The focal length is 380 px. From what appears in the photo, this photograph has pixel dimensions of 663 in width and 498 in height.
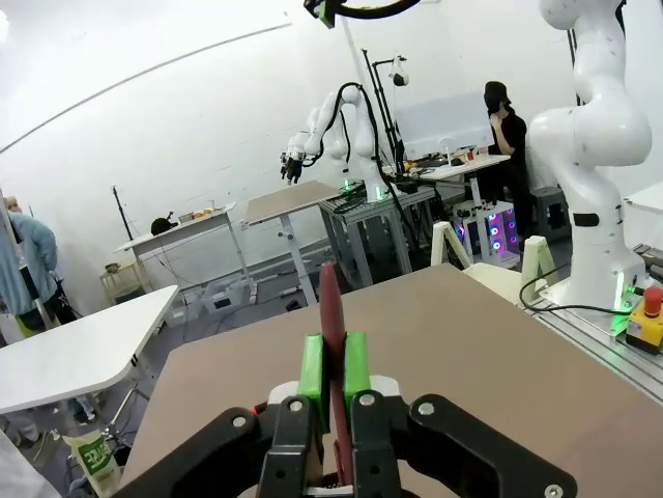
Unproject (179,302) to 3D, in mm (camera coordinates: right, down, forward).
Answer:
(-1689, 470, 3832)

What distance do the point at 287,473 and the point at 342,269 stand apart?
104.00 inches

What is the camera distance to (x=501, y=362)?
42.1cm

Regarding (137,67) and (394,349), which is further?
(137,67)

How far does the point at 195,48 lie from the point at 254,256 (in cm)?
244.2

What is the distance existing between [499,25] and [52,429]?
517.8 cm

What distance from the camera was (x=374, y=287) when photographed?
742mm

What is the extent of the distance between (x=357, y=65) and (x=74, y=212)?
3.633 meters

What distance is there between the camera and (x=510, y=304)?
1.770 feet

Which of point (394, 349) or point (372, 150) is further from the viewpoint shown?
point (372, 150)

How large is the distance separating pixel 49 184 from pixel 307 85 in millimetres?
3220

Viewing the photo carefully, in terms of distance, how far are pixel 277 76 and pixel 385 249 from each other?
226.9 cm

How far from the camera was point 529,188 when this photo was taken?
9.244ft

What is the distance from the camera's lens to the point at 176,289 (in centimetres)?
113.4

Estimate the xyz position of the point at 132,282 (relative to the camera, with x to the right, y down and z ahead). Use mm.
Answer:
(-2242, 260, 3731)

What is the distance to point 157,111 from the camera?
3524 mm

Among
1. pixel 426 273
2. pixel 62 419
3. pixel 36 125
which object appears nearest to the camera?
pixel 426 273

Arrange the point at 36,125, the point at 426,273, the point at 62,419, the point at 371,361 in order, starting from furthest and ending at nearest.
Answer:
1. the point at 36,125
2. the point at 62,419
3. the point at 426,273
4. the point at 371,361

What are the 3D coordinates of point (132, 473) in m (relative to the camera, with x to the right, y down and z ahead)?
(-0.260, 0.274, 0.376)

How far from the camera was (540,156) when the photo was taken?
624 millimetres

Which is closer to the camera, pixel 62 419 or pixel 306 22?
pixel 62 419

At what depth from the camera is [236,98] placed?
3655mm

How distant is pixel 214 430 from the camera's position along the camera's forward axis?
0.098 m
